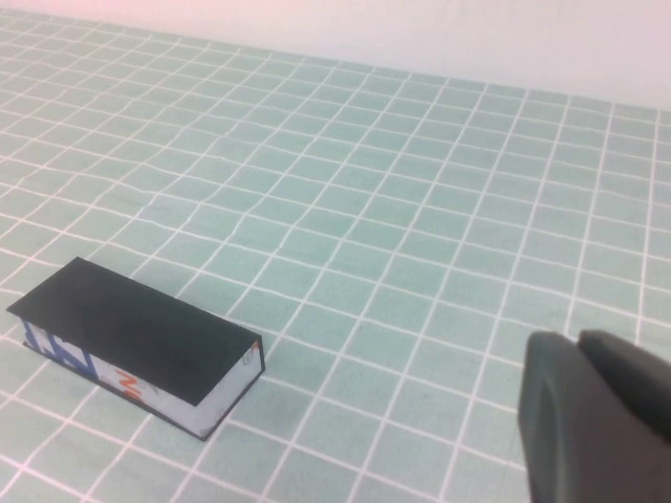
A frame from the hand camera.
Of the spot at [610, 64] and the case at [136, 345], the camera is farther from the spot at [610, 64].
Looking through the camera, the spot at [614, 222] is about 0.567 metres away.
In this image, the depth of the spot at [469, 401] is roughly 0.430 metres.
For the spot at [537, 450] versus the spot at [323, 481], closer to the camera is the spot at [537, 450].
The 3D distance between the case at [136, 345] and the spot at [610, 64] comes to 0.579 metres.
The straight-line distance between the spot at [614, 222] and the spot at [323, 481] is 0.355 metres.
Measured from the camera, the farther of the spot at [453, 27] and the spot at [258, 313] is the spot at [453, 27].
